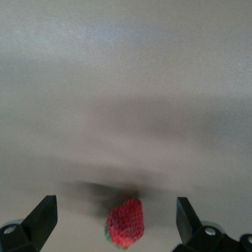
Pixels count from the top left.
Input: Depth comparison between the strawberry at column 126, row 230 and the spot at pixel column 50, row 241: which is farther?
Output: The spot at pixel column 50, row 241.
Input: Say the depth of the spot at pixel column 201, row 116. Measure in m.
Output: About 0.152 m.
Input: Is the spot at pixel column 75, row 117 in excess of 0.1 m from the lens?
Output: Yes.
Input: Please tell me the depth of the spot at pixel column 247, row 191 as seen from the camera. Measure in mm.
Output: About 163 mm.
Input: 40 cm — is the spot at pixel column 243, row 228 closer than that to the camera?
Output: Yes.
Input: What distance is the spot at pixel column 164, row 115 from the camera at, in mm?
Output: About 155 mm.
